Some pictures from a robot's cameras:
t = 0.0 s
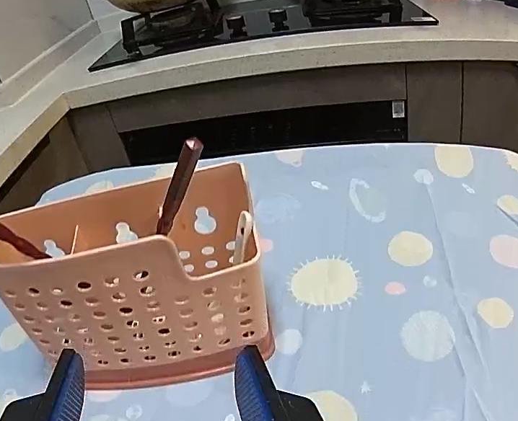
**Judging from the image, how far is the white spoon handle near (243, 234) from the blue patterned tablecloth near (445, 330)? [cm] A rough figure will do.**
about 18 cm

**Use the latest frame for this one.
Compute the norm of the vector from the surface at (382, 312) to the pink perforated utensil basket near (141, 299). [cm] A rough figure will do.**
about 20 cm

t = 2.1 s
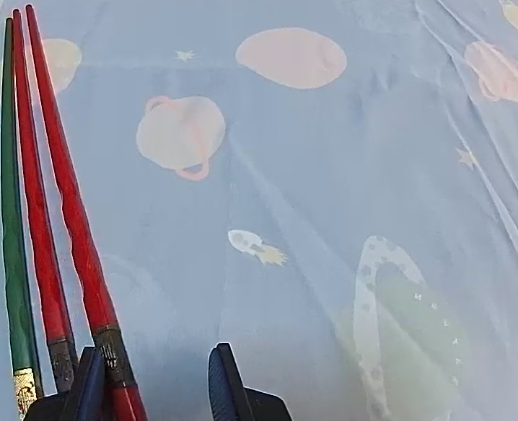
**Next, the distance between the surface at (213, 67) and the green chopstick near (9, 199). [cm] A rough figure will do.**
about 10 cm

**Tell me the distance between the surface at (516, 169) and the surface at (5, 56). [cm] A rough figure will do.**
about 25 cm

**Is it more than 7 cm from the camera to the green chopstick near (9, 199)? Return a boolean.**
true

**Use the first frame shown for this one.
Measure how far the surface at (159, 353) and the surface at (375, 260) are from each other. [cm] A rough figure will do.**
about 22 cm

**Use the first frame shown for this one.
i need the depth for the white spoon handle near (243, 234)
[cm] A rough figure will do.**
about 31 cm

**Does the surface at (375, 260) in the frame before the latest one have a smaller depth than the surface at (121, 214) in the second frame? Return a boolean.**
false

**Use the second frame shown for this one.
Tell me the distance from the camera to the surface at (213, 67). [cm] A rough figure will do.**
about 19 cm

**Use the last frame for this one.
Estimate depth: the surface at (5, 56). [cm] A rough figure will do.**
about 19 cm

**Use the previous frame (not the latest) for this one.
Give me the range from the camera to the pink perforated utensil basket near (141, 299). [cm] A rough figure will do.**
about 27 cm

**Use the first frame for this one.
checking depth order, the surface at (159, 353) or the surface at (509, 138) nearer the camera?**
the surface at (159, 353)

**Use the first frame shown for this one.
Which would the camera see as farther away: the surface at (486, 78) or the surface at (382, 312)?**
the surface at (486, 78)

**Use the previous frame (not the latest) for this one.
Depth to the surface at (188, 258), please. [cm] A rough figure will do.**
about 34 cm

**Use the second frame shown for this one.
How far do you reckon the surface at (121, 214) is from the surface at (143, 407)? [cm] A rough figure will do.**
about 7 cm

